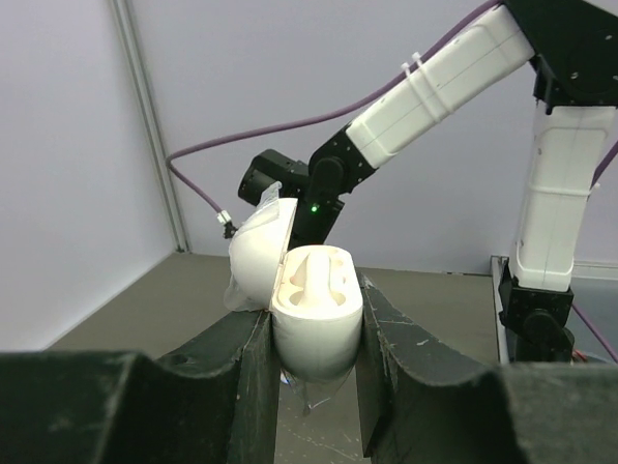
depth from camera for the spot at pixel column 35, row 87 Looks like 675 millimeters.
depth from camera for the spot at pixel column 405, row 224 Looks like 816 millimeters.
depth from camera for the spot at pixel column 357, row 326 Looks like 103 millimeters.
depth from camera for the spot at pixel column 114, row 48 Looks like 821 millimeters.
depth from camera for the spot at pixel column 545, row 394 Looks like 32 millimeters.
depth from camera for the spot at pixel column 122, row 166 Looks like 859 millimeters.
Camera distance of the spot at pixel column 528, row 233? Maybe 416 millimeters.
